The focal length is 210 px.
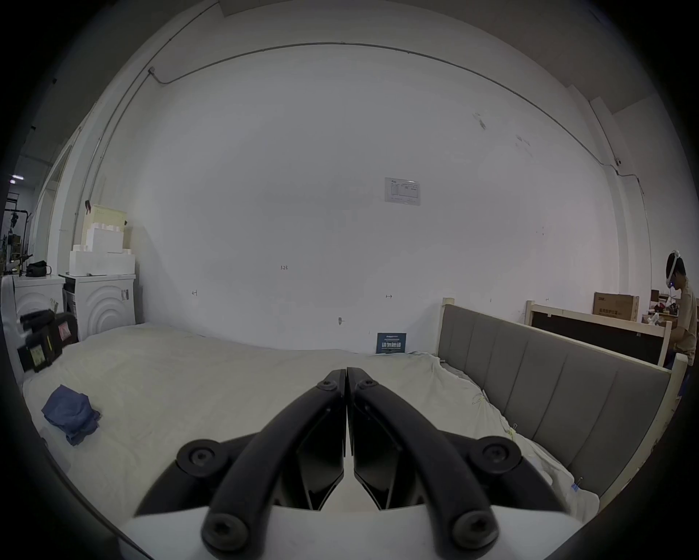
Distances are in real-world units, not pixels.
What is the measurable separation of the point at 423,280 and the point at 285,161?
1.130 meters

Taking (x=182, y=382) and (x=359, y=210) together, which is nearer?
(x=182, y=382)

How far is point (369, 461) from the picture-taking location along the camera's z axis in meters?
0.075

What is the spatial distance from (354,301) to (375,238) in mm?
381

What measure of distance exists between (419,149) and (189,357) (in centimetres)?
179.0

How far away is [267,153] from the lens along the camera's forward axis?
111.6 centimetres

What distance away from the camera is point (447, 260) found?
3.908ft

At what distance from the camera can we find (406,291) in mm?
1185

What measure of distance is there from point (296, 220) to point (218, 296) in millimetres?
680

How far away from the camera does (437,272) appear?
1190mm

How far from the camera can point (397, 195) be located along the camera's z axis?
45.84 inches

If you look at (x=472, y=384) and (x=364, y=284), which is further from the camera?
(x=364, y=284)

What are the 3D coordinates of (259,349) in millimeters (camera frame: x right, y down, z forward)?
(-507, 383, 1048)

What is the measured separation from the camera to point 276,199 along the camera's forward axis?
113.4 centimetres

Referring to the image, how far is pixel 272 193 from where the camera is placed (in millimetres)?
1132

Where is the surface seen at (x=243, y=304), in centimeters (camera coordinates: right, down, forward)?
(-64.5, 14.3, 114.2)

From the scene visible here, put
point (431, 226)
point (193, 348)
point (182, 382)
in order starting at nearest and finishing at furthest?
point (182, 382) → point (193, 348) → point (431, 226)

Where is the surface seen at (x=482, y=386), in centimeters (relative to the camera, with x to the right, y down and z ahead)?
(50.5, 40.2, 61.6)

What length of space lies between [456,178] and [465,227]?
35.1 cm

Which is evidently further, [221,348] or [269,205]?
[269,205]

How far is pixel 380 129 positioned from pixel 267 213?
92.8cm

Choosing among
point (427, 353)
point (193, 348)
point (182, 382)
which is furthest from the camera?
point (427, 353)

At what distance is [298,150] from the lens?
1.125 metres
